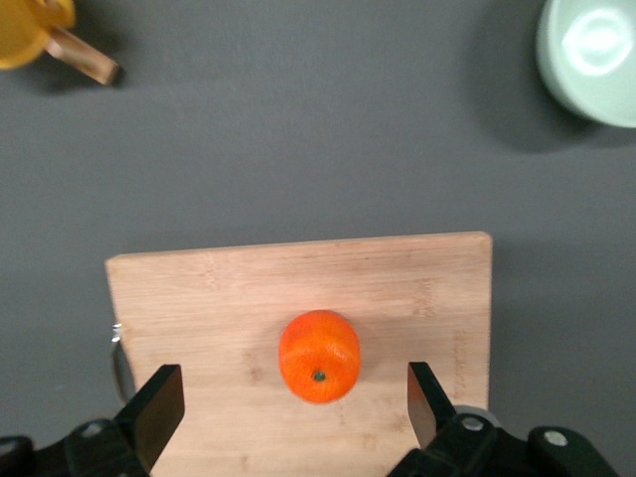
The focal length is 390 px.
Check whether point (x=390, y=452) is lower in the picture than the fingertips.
Yes
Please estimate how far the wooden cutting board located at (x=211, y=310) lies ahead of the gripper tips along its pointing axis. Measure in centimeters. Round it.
About 18 cm
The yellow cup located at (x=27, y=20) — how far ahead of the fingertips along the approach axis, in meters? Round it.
About 0.10 m
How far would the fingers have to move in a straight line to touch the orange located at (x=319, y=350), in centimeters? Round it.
About 13 cm
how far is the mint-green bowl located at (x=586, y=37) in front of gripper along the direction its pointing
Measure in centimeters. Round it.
About 14 cm
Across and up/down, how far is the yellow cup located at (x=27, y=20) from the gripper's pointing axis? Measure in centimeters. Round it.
Left by 18 cm / up by 20 cm
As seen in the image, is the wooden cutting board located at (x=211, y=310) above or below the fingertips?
Above
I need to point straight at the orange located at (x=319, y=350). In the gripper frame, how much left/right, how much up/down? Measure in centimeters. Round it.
Right by 1 cm / down by 3 cm
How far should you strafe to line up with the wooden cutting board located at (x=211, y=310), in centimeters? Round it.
Left by 9 cm
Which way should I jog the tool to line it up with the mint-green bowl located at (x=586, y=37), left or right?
Right
